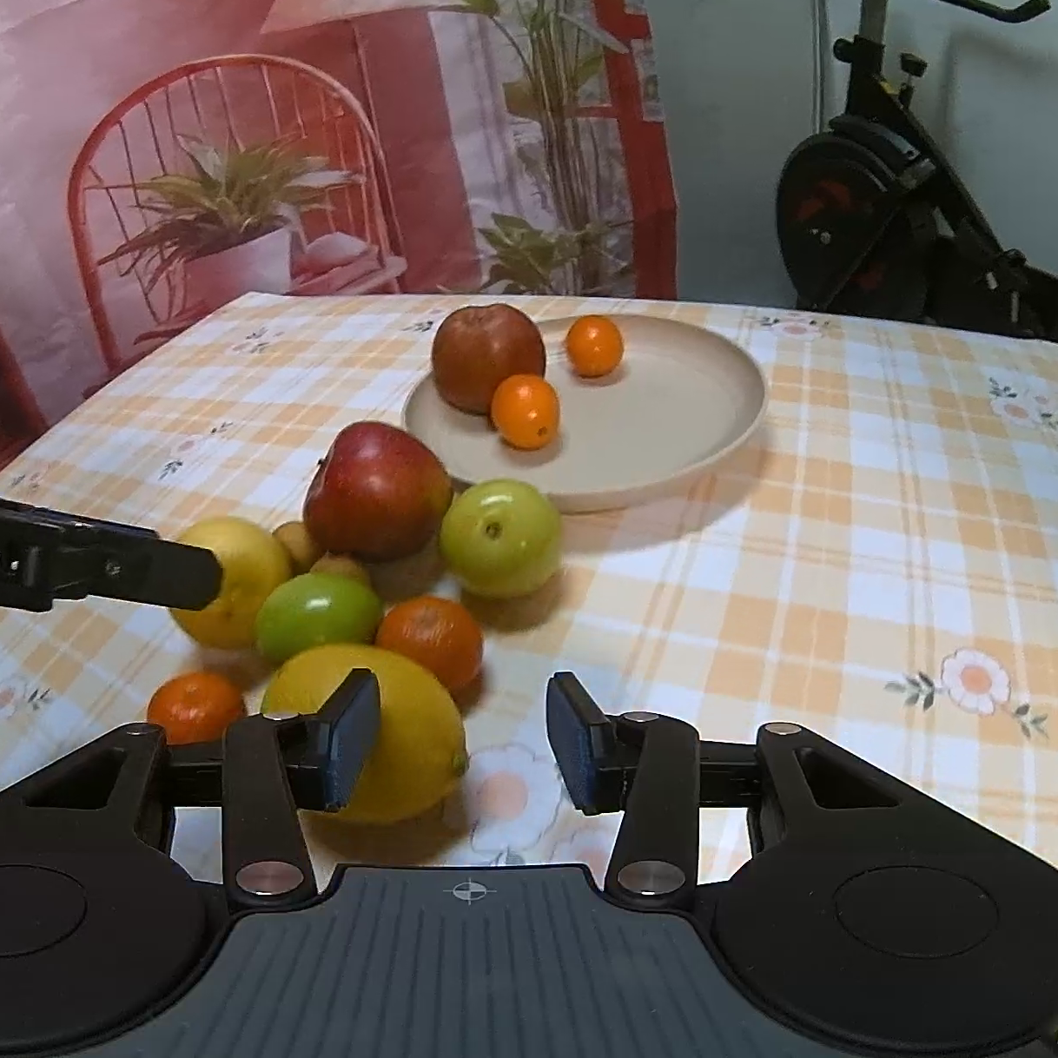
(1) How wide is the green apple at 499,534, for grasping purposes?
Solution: 4.6 cm
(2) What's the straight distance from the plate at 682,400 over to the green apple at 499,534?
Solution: 17.1 cm
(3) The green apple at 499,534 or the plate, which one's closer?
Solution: The green apple
